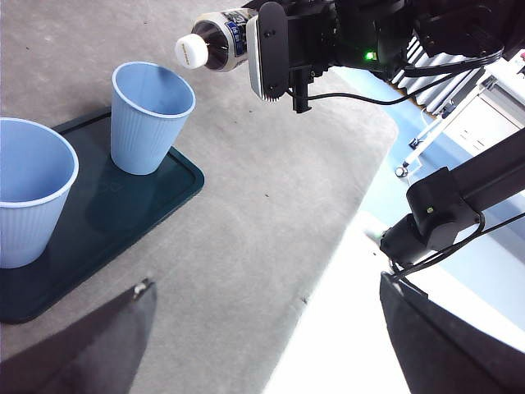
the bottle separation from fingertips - 30.4 centimeters.
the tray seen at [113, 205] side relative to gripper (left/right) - Left.
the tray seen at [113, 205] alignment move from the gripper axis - Left: 16.9 centimeters, down: 7.9 centimeters.
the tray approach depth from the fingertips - 27.2 centimeters.
